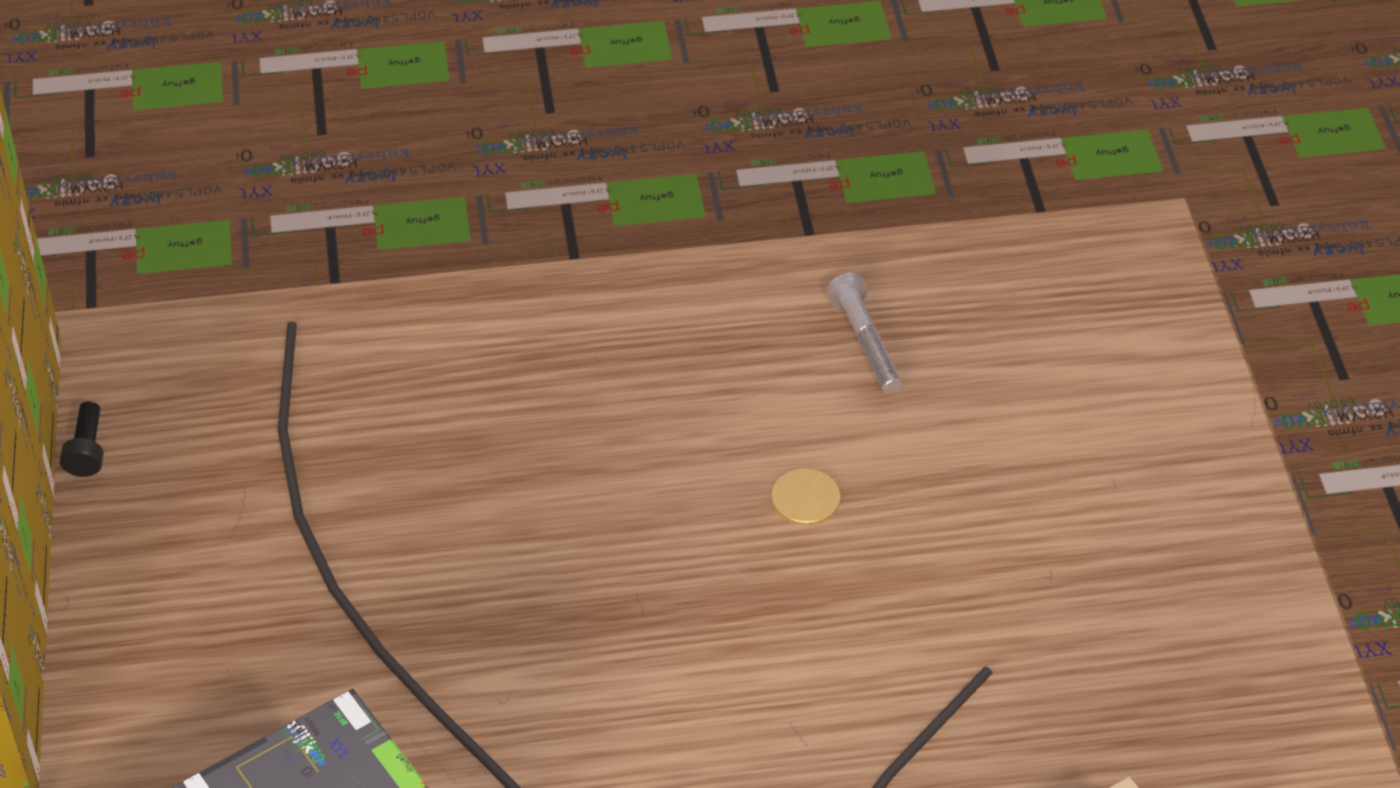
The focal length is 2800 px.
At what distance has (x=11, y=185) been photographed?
976 mm

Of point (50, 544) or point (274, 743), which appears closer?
point (274, 743)

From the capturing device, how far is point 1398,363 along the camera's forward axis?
2.085 meters

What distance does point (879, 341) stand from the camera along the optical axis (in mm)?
1055

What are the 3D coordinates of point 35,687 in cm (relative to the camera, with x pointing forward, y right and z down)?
(94.2, -22.4, 9.9)

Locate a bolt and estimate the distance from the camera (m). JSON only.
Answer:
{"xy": [851, 301], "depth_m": 1.068}

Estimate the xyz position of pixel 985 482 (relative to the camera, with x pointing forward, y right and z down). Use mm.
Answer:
(1024, 105, 32)

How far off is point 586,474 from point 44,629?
0.658ft

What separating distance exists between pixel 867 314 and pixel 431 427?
171 mm

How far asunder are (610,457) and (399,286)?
12.0cm

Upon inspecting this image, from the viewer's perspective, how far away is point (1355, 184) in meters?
2.210

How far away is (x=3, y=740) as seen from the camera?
0.894 meters

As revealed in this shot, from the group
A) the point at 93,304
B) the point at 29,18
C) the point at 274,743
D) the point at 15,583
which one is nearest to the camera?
the point at 274,743

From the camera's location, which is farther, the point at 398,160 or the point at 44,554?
the point at 398,160

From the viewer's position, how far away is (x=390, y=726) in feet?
3.120

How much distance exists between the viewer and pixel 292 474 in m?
1.019

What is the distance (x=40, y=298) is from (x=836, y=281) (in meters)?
0.297

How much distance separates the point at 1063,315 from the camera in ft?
3.540
